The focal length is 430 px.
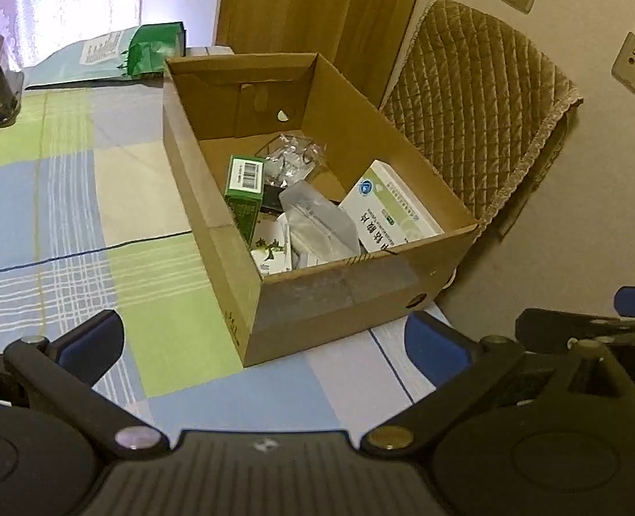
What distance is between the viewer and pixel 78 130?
20.08 inches

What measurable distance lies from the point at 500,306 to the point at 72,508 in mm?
1022

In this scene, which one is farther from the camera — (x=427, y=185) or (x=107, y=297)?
(x=427, y=185)

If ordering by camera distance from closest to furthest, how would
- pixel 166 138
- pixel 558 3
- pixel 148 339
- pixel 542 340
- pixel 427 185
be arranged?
1. pixel 542 340
2. pixel 148 339
3. pixel 427 185
4. pixel 166 138
5. pixel 558 3

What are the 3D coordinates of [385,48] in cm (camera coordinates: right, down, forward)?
(18.3, -51.7, 98.1)

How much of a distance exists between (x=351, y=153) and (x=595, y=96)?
1.654ft

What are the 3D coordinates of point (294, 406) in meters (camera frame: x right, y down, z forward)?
(-0.017, 0.128, 0.357)

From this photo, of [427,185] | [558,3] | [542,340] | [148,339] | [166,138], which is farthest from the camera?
[558,3]

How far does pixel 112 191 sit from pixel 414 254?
0.35 metres

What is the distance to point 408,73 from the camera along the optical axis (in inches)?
35.81

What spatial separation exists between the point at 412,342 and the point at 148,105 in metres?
0.59

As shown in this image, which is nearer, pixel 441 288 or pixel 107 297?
pixel 107 297

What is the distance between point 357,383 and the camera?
0.38m

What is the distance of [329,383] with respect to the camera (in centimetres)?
37.8

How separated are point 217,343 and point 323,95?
35.2 cm

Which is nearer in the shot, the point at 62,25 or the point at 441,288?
the point at 441,288

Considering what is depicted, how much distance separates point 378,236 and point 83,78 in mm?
518

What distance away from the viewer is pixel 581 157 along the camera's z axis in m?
0.69

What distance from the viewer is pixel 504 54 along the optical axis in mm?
709

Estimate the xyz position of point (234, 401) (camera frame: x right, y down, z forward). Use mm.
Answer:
(-67, 123, 346)

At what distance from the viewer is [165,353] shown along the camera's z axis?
35.7cm

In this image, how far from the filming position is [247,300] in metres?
0.31

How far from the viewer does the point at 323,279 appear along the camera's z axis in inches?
11.88
